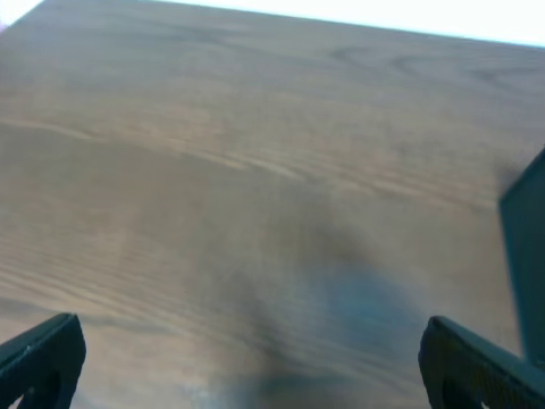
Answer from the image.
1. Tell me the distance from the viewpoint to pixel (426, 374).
It's 3.8 in away.
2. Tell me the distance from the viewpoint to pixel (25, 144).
It's 15.7 in away.
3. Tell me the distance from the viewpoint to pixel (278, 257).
It's 12.9 in away.
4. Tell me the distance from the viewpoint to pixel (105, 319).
It's 11.2 in away.
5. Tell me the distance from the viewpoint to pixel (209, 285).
It's 12.1 in away.
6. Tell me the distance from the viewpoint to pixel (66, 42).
It's 21.0 in away.
